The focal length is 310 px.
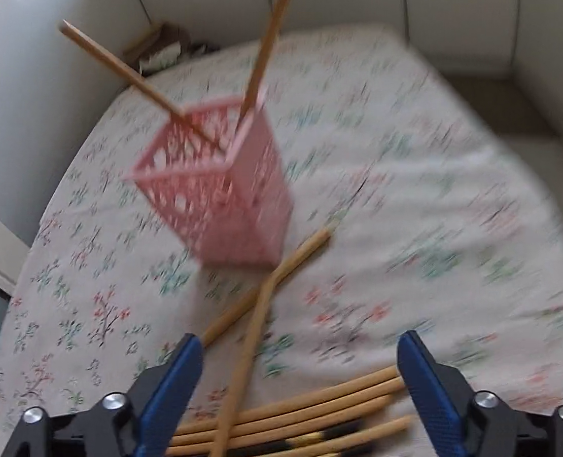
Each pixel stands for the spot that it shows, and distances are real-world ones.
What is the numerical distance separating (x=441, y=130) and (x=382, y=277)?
175 mm

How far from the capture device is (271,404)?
0.164m

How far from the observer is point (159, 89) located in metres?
0.521

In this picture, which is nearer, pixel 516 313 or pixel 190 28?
pixel 516 313

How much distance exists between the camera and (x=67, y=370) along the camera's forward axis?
0.215m

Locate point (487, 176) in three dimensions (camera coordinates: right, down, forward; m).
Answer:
(0.174, -0.049, 0.223)

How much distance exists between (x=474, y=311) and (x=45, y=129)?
0.753 m

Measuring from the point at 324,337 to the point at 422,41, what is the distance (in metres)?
1.031

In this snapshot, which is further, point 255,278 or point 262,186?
point 255,278

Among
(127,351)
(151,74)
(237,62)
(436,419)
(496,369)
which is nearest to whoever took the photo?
(436,419)

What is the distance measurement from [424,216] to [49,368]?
1.194 ft

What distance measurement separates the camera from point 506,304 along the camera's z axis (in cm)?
15.7

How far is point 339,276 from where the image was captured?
0.207 m

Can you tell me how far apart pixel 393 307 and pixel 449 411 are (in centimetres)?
12.1

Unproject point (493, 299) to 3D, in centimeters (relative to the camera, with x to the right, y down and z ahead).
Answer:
(13.5, 4.2, 16.3)

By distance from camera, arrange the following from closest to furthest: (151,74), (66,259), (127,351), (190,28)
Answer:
(127,351)
(66,259)
(151,74)
(190,28)

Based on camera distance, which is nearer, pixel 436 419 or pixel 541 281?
pixel 436 419

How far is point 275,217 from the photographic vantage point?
0.221 metres

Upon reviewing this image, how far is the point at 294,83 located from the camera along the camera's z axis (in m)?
0.389

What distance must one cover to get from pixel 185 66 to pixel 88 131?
0.951 feet

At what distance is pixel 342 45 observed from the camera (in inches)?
17.12

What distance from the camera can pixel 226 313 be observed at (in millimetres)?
206

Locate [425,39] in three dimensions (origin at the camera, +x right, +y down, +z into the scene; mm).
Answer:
(453, -635, 807)
